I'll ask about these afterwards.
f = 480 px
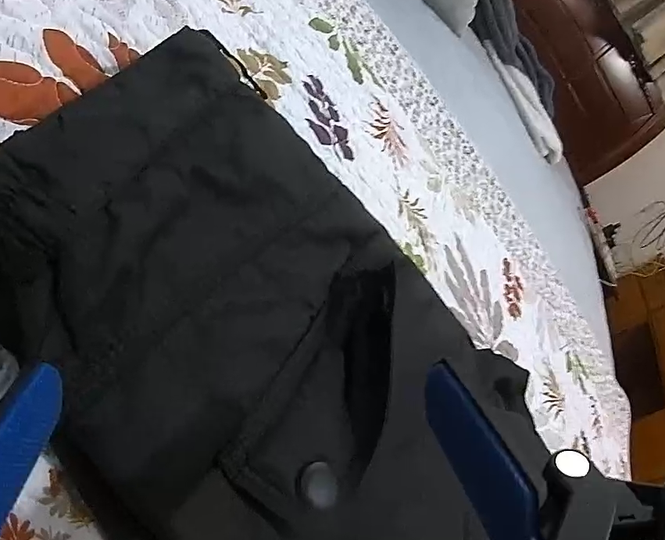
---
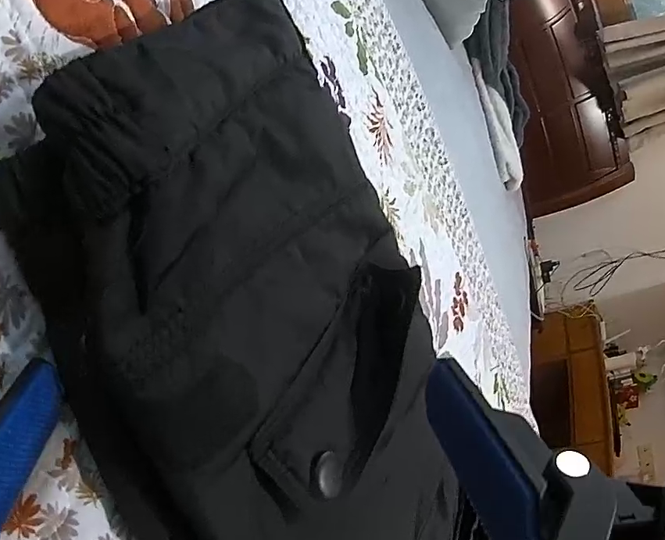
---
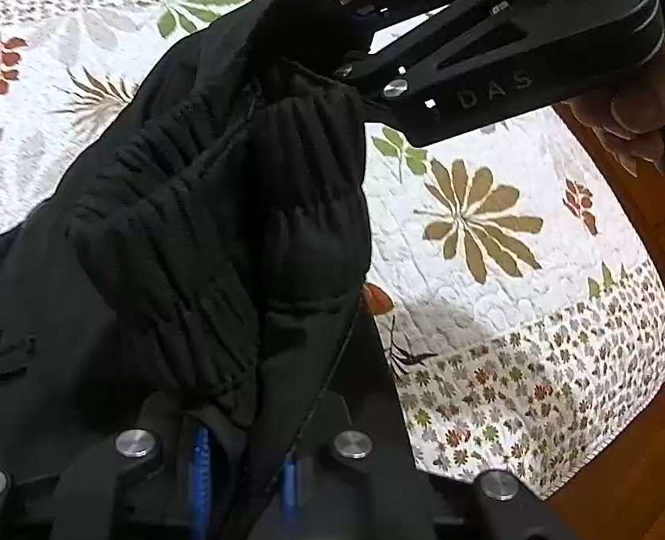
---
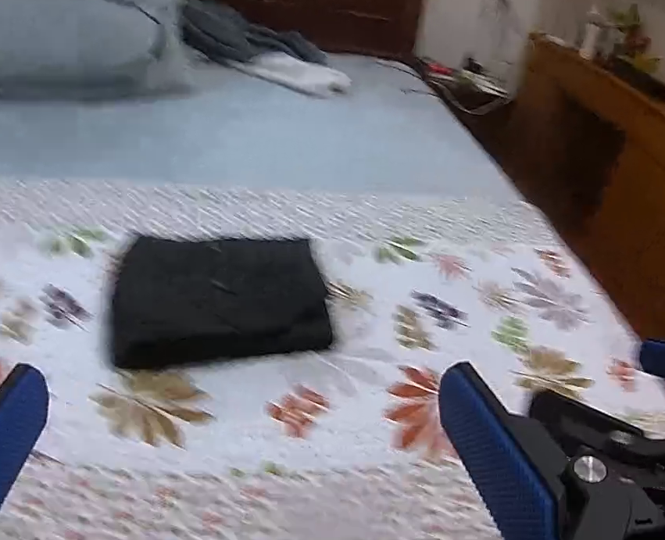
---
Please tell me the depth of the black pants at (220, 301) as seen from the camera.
0.660 m.
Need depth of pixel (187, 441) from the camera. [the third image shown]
0.086 m.
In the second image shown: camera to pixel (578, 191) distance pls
1.980 m.
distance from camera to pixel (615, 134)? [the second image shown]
1.836 m.
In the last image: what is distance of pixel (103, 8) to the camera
1.056 m.
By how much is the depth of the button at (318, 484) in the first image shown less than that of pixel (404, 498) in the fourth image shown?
0.385 m.
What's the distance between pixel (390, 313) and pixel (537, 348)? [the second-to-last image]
0.149 m.
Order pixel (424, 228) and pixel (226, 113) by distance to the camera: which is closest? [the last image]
Pixel (424, 228).
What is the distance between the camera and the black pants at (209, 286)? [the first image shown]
0.148 m.
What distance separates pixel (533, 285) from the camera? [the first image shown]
0.699 m.
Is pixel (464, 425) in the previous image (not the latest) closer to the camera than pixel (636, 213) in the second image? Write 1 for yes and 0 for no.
1
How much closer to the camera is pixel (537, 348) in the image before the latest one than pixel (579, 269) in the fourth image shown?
0.609 m.
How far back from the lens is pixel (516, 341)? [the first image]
0.552 m.
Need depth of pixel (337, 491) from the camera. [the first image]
0.155 m.
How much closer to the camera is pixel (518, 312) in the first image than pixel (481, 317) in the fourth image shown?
0.212 m.
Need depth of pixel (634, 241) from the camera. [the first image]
2.150 m.
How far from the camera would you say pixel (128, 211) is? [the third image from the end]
0.098 m.
